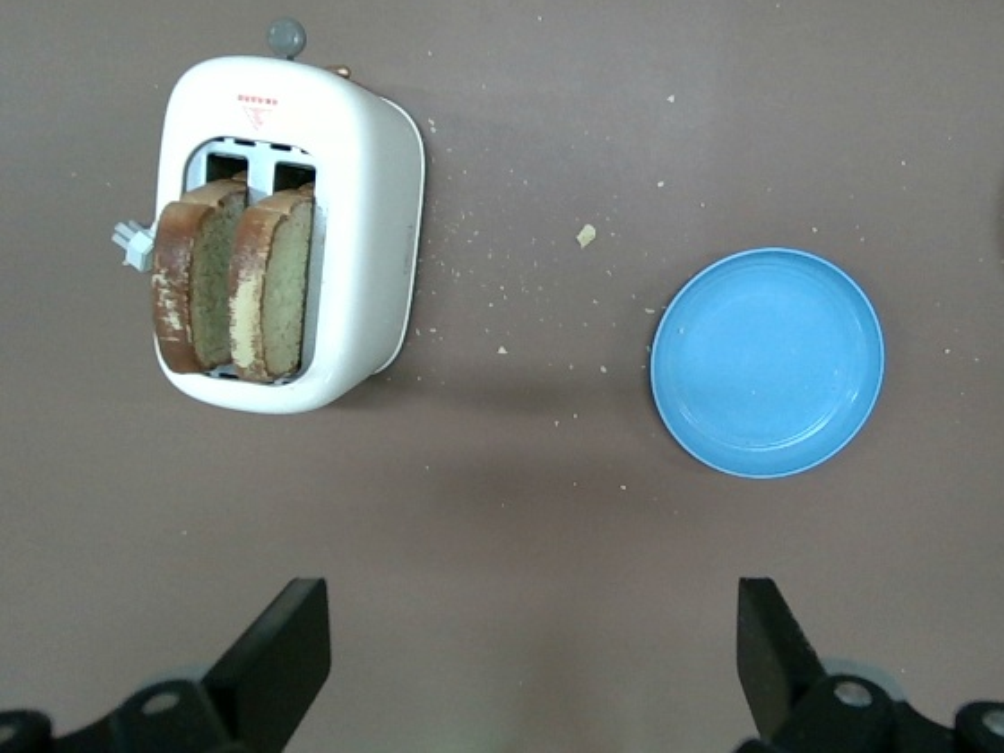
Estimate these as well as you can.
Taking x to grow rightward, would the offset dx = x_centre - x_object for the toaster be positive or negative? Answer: Positive
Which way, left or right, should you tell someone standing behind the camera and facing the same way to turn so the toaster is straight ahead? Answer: Left
